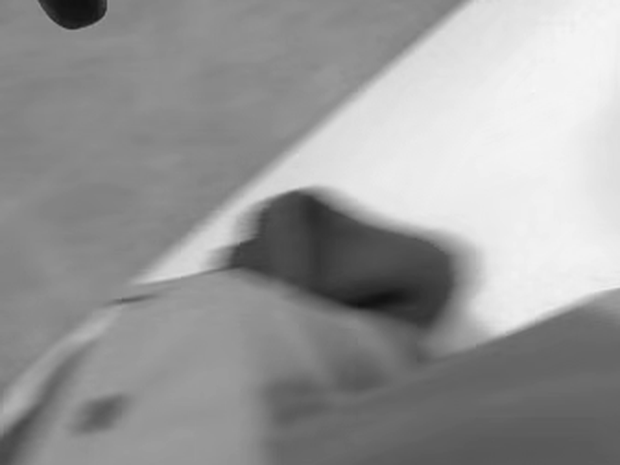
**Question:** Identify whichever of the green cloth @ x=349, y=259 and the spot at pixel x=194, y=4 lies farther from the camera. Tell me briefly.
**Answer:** The spot at pixel x=194, y=4 is the farther one.

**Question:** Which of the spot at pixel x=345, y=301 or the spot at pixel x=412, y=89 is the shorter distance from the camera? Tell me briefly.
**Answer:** I'd say the spot at pixel x=345, y=301.

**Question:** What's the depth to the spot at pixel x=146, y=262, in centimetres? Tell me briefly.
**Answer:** Approximately 69.1 centimetres.

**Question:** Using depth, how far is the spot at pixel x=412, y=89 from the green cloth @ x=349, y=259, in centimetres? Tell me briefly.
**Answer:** 28.6 centimetres

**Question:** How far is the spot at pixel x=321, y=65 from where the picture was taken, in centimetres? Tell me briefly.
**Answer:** I'd say 67.4 centimetres.

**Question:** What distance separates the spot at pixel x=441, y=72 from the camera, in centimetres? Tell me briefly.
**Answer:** Roughly 60.3 centimetres from the viewpoint.

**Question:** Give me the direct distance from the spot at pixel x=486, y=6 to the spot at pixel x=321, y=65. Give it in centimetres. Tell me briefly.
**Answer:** Close to 16.2 centimetres.

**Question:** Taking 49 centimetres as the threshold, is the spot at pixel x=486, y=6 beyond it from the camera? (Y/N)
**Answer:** Y.

